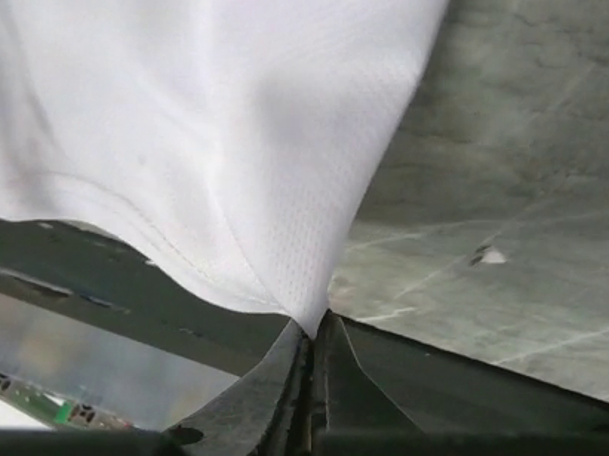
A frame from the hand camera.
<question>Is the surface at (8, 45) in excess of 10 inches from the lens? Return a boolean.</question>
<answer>false</answer>
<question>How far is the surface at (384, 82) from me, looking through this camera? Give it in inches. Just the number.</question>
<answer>4.5</answer>
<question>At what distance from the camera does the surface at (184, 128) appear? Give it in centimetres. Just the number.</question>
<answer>15.1</answer>
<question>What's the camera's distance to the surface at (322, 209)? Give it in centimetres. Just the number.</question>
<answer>13.2</answer>
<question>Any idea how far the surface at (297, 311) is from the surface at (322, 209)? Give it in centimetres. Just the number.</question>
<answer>2.8</answer>
